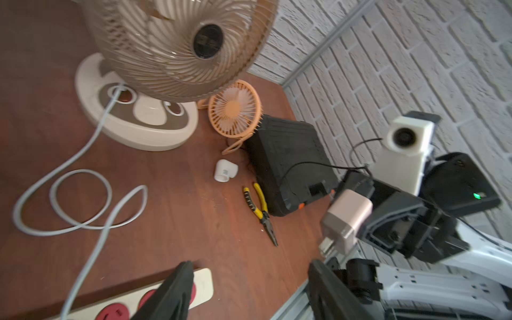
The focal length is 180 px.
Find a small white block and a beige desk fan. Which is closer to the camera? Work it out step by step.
Small white block: pixel (226, 171), depth ≈ 40.6 cm
Beige desk fan: pixel (171, 41), depth ≈ 21.2 cm
Comparison: 21.2 < 40.6
Answer: beige desk fan
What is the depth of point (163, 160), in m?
0.35
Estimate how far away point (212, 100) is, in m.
0.43
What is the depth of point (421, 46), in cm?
55.6
